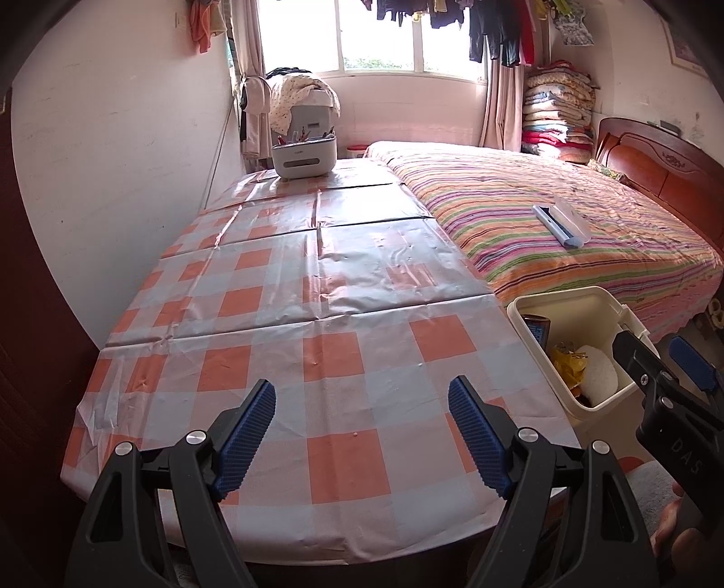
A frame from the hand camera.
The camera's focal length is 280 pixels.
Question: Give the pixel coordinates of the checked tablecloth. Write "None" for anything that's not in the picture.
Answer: (317, 317)

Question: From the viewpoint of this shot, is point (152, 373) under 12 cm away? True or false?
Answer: false

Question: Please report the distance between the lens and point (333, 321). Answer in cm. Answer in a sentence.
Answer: The camera is separated from point (333, 321) by 30.3 cm.

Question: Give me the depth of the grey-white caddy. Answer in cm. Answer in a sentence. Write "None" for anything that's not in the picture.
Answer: Judging by eye, the grey-white caddy is 74.2 cm from the camera.

